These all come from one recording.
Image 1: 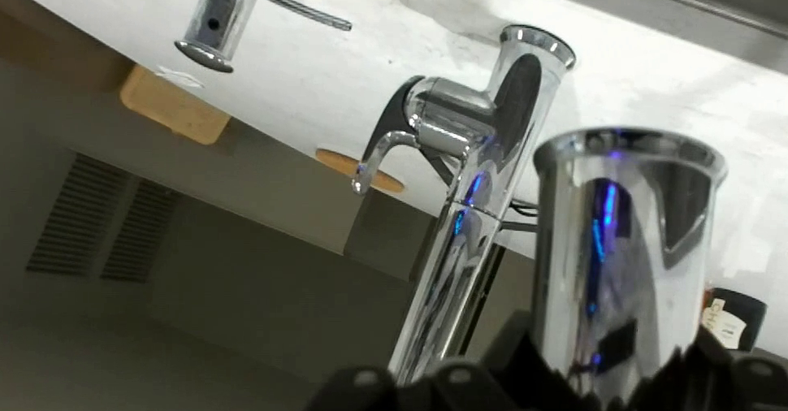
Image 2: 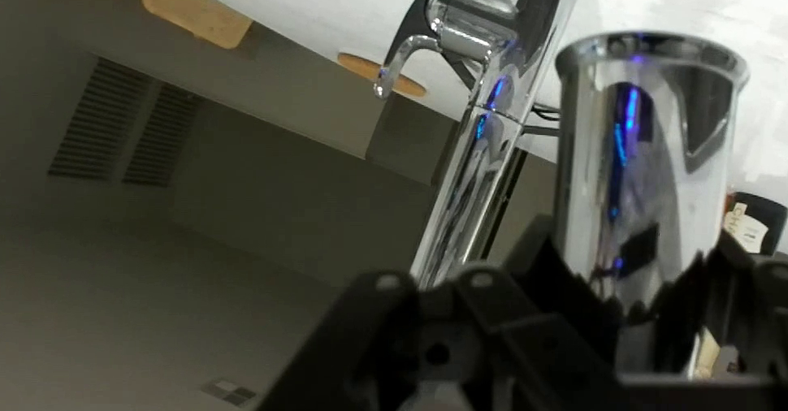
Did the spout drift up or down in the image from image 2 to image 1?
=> down
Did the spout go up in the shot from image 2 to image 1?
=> no
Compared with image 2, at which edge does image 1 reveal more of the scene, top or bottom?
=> top
